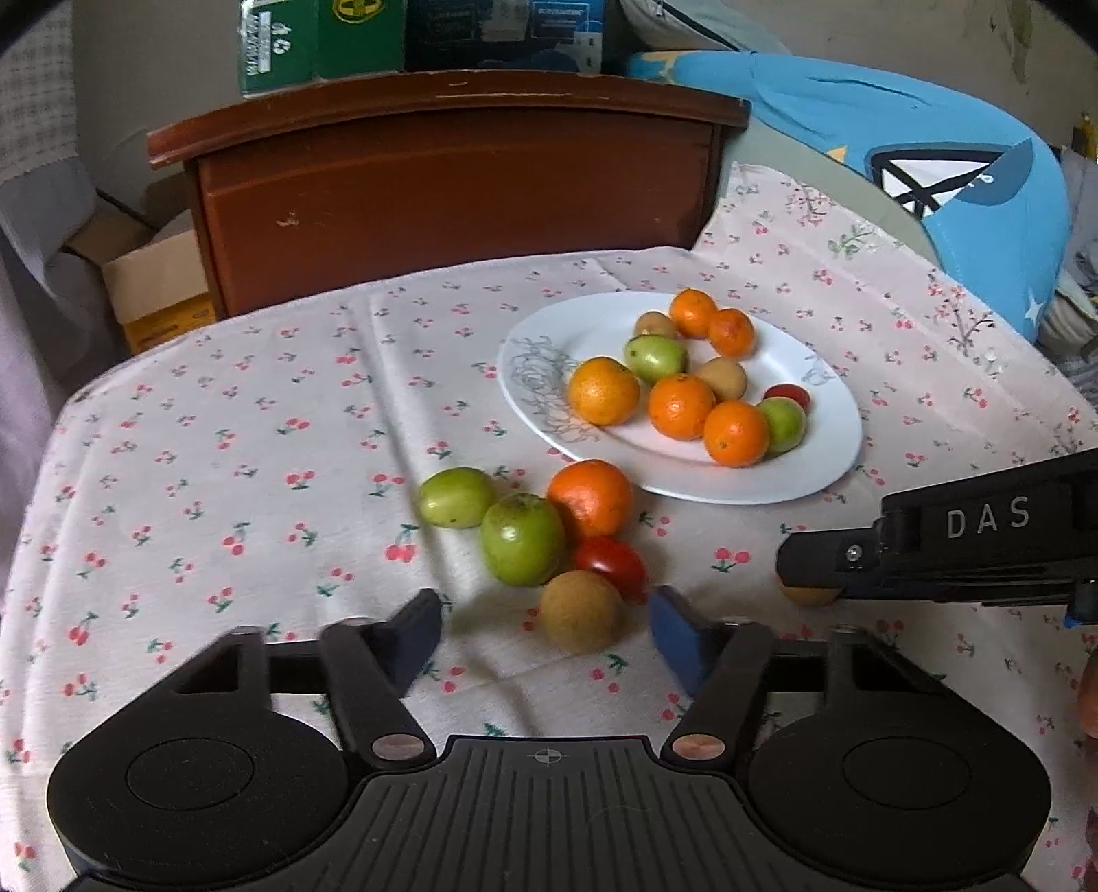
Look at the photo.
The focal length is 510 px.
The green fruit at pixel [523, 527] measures 2.9 centimetres across.
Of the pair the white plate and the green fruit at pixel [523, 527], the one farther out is the white plate.
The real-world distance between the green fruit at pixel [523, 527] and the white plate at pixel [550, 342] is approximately 15.7 centimetres.
